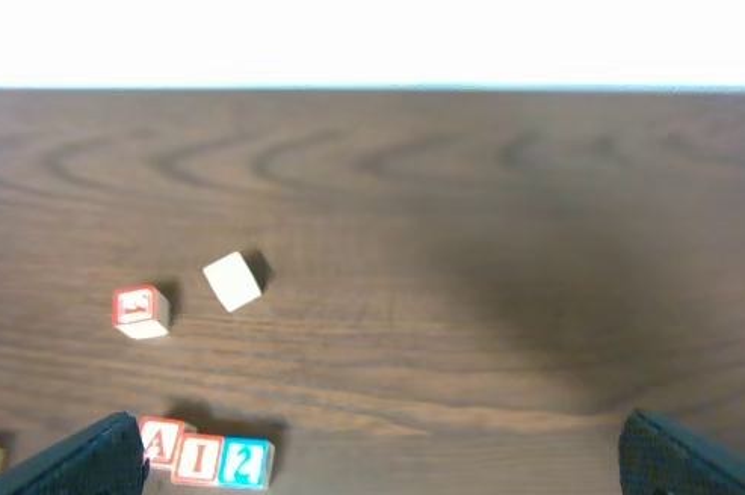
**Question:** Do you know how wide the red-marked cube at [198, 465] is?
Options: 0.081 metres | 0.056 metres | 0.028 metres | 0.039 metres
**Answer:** 0.028 metres

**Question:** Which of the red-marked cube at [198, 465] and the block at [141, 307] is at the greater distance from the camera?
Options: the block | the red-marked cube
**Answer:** the block

